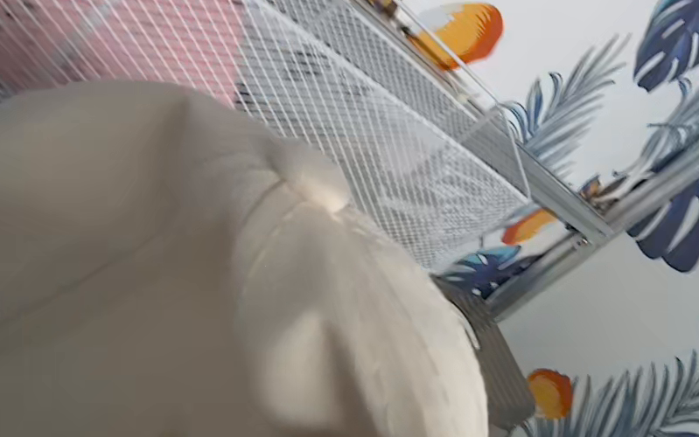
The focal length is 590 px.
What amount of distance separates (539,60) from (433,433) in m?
0.499

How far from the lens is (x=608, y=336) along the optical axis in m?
0.807

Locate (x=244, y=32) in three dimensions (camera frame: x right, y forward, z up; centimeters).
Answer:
(-4.5, 28.3, 8.1)

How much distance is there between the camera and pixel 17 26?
240 mm

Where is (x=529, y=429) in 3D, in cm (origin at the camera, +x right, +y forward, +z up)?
(27.4, 85.2, -29.6)

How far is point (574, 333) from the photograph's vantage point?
84.1cm

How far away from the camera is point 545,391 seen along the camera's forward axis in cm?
85.1

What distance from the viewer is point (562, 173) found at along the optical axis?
2.297ft

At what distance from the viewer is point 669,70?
0.604m

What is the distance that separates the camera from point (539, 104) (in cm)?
57.5

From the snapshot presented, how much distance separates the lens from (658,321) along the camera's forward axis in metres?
0.765

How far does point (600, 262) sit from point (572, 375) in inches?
6.44

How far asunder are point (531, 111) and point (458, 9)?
175mm

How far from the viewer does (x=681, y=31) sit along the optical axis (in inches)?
21.88

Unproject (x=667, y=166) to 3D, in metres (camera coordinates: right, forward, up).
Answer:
(0.464, 0.784, 0.071)
